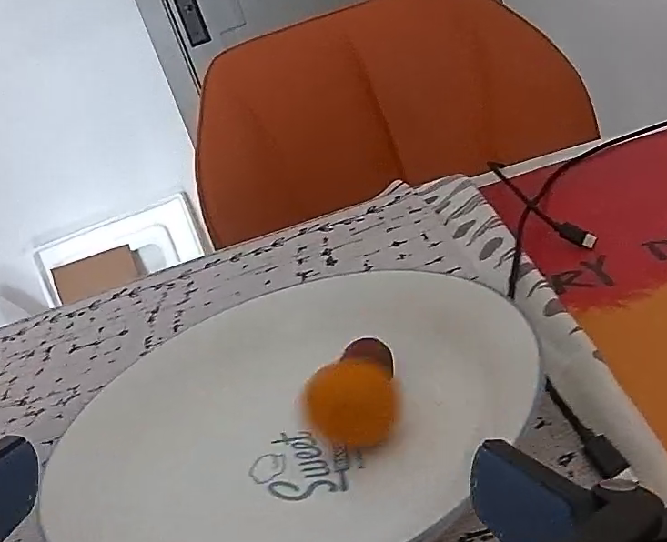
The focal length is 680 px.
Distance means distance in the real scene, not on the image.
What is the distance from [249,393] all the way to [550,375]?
14.2 centimetres

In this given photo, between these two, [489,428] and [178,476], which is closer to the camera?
[489,428]

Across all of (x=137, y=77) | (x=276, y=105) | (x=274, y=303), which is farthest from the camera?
(x=137, y=77)

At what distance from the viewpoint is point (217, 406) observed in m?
0.32

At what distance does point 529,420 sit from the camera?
20.1cm

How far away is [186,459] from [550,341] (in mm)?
170

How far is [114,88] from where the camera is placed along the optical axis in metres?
1.65

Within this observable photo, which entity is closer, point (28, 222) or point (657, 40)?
point (657, 40)

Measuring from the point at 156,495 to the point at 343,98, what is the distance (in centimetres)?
61.5

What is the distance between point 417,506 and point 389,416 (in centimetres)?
4.7

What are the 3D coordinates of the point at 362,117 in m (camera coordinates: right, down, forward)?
(0.037, -0.184, 0.807)

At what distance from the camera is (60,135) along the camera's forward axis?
1.68 meters

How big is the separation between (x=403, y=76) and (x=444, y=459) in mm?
644

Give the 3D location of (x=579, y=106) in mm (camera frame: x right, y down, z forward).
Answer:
(290, -190, 745)

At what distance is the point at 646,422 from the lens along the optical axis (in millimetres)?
240

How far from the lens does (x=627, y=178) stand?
45.5cm

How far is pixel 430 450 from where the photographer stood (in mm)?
251

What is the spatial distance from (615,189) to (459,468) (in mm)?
294

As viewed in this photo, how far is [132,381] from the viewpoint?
320mm

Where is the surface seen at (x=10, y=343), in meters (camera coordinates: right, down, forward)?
(-0.272, 0.061, 0.528)

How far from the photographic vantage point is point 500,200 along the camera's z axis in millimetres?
470

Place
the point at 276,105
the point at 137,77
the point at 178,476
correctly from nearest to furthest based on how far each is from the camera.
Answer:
the point at 178,476, the point at 276,105, the point at 137,77

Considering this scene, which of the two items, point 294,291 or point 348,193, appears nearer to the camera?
point 294,291
